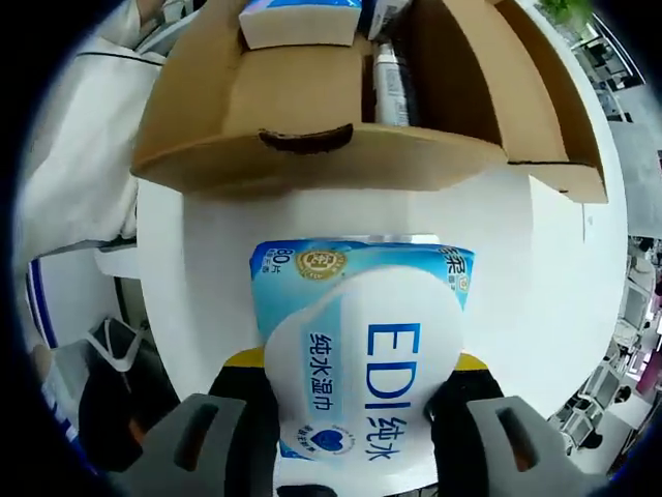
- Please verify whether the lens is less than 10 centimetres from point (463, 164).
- yes
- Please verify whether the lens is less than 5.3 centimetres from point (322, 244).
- no
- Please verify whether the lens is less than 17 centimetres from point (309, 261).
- yes
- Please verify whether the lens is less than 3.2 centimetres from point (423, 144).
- no
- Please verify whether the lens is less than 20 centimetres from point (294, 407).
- yes
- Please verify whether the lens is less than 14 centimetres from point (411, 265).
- yes
